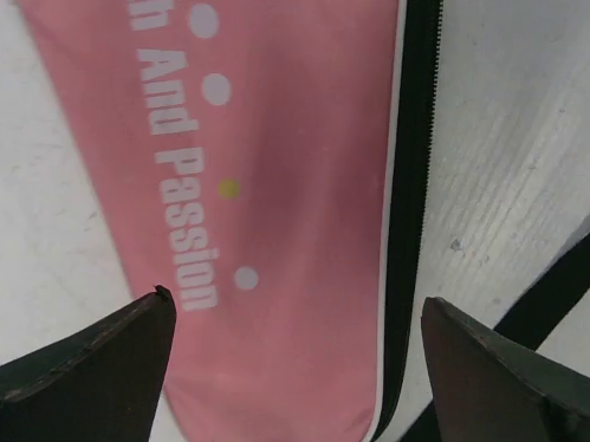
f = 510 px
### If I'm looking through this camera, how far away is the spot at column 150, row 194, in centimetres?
Estimated at 21.3 centimetres.

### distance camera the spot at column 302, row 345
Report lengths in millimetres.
219 millimetres.

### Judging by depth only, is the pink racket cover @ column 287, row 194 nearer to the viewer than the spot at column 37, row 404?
No

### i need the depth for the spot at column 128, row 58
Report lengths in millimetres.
Its depth is about 201 millimetres.

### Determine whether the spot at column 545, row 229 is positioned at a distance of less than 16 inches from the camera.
Yes

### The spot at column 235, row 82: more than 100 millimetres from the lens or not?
Yes

